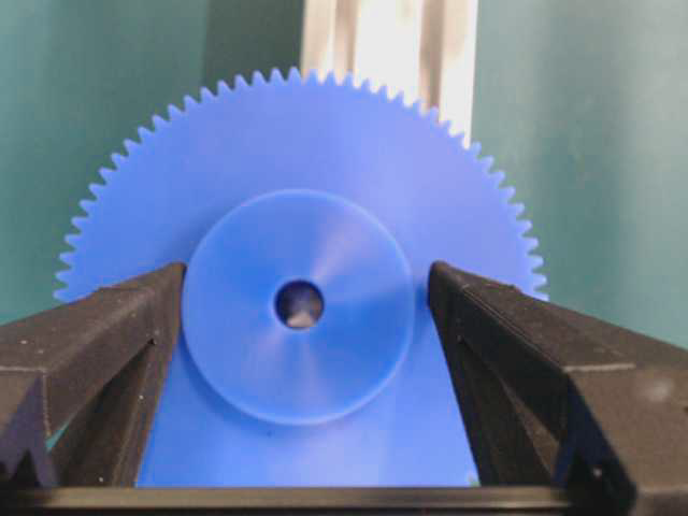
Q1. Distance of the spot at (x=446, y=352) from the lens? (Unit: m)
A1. Estimated at 0.154 meters.

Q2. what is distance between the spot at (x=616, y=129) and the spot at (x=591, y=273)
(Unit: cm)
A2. Straight line: 4.8 centimeters.

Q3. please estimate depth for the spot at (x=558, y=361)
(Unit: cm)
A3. 10.0 centimeters.

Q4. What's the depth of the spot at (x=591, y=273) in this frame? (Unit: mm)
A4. I'd estimate 224 millimeters.

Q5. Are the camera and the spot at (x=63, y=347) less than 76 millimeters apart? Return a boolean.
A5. False

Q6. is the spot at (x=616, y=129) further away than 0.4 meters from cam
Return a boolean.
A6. False

